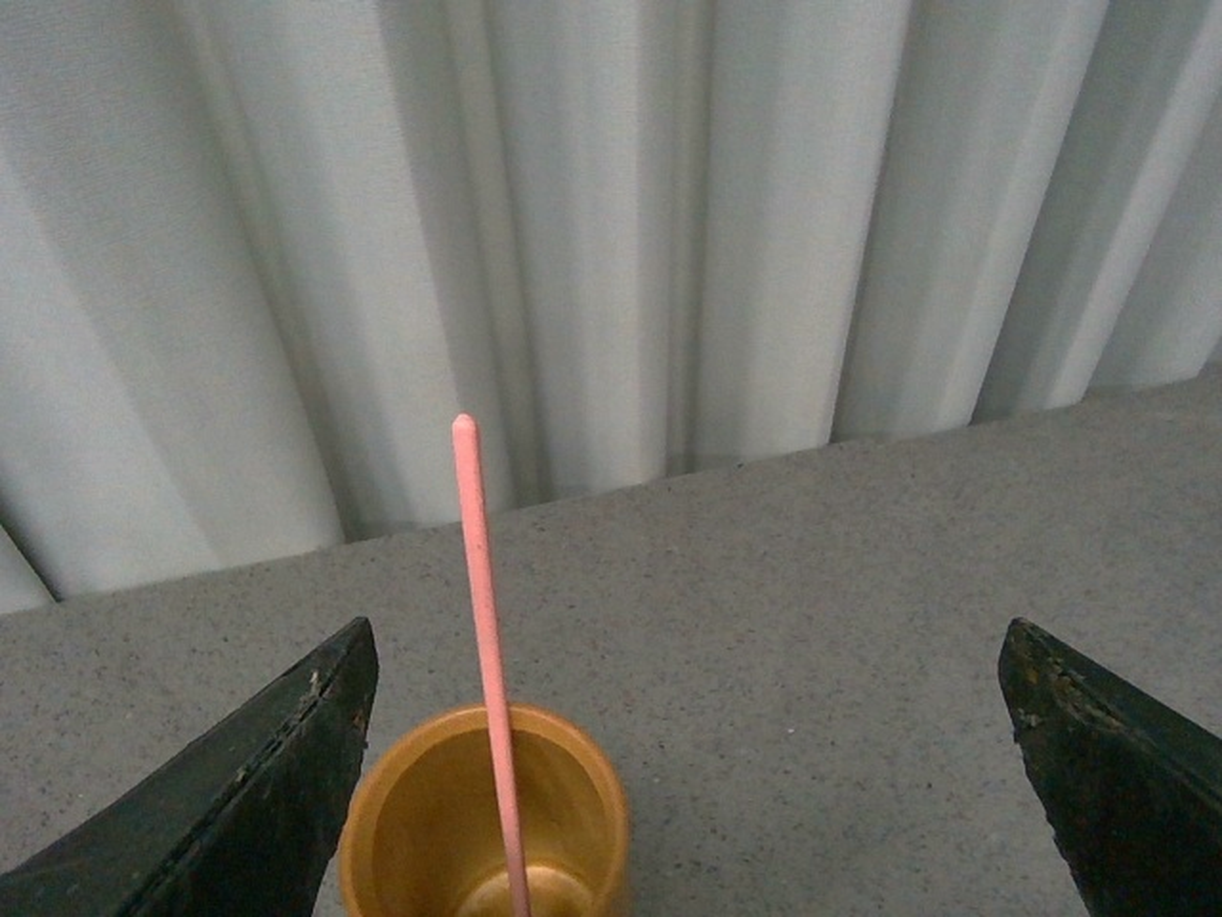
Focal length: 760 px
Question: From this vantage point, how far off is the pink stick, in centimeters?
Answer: Approx. 22 cm.

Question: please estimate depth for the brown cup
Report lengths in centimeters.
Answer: Approx. 25 cm.

